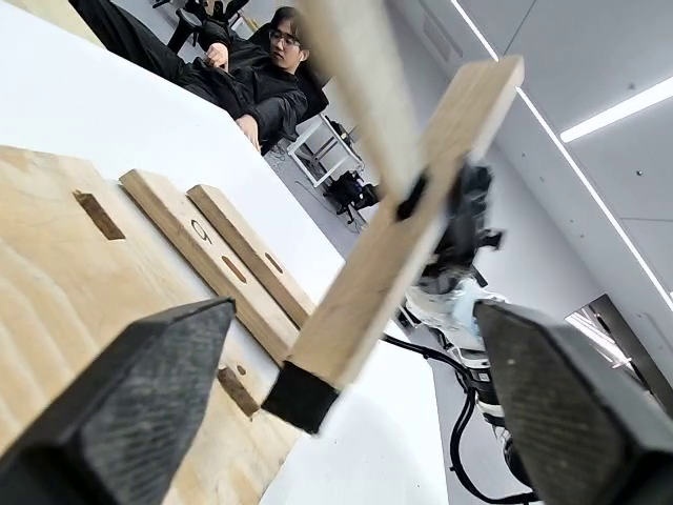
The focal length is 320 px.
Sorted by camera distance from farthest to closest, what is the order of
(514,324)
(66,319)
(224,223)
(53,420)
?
(224,223) → (66,319) → (514,324) → (53,420)

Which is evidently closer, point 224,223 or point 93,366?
point 93,366

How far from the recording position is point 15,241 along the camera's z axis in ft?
0.504

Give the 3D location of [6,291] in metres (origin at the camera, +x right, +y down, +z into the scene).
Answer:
(-0.149, 0.007, 0.139)

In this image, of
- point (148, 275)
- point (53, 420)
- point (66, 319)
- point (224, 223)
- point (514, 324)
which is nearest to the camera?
point (53, 420)

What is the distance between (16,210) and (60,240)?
23 millimetres

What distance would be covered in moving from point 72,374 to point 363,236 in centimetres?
16.0

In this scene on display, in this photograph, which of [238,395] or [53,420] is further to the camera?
[238,395]

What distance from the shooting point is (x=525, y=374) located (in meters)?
0.067

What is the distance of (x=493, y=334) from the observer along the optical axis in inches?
3.08

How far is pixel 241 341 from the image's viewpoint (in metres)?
0.269

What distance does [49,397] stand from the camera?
0.424 ft

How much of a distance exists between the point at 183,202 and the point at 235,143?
1.175 ft

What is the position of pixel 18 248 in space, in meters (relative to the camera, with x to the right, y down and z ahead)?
(-0.159, -0.014, 0.153)

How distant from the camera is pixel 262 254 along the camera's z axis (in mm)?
342

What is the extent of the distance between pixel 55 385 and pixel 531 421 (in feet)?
0.574

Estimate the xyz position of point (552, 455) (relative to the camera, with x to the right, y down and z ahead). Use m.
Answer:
(0.039, 0.033, 0.060)

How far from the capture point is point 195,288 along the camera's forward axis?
0.273 m

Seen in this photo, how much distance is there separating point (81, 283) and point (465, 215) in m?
0.223

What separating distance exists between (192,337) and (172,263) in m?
0.231

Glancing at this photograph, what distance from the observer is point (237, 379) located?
214mm

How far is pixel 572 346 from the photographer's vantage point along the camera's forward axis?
2.41 inches

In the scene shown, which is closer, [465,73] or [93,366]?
[93,366]
